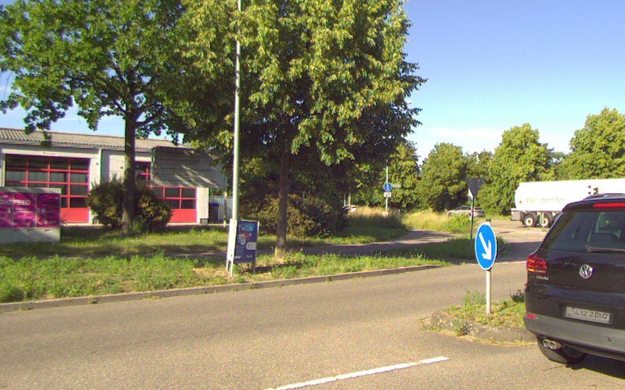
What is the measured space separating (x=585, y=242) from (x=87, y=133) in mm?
35224

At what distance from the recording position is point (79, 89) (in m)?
16.8

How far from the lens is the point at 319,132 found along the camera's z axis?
12.6 metres

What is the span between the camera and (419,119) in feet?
43.8

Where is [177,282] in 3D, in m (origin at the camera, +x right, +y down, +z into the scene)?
(-2.55, 1.59, 10.37)

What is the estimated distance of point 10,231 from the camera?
1655 cm

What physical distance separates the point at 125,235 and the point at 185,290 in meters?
8.99

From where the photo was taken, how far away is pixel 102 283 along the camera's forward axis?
983cm

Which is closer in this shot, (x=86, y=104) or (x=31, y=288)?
(x=31, y=288)

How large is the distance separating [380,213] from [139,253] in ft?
73.5

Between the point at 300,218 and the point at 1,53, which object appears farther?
the point at 300,218

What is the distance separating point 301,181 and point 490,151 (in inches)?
2416

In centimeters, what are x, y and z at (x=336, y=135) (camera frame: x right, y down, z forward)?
(58, -140, 1317)

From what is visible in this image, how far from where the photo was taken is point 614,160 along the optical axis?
58.9 metres

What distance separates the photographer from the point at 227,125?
1390cm

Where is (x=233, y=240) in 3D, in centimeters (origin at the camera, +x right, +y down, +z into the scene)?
(-168, 94, 1163)

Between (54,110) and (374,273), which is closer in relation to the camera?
(374,273)

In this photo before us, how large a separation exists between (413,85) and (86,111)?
33.0 ft

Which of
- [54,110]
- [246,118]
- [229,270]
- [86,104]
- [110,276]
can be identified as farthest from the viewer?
[54,110]

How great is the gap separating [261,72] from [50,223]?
30.7ft

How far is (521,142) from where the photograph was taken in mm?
68917

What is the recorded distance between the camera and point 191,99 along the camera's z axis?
12525 mm

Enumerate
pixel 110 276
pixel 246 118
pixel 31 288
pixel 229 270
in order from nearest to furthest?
1. pixel 31 288
2. pixel 110 276
3. pixel 229 270
4. pixel 246 118
